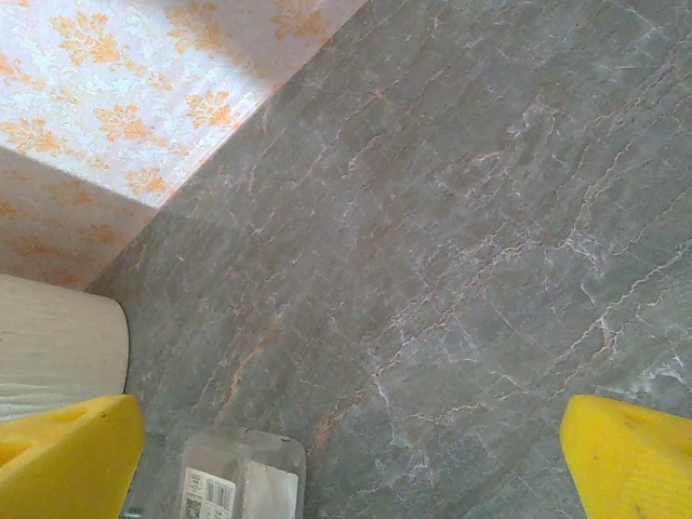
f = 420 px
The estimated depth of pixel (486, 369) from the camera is 0.235 m.
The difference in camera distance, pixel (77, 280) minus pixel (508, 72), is 0.407 m.
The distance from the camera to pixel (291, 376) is 0.331 m.
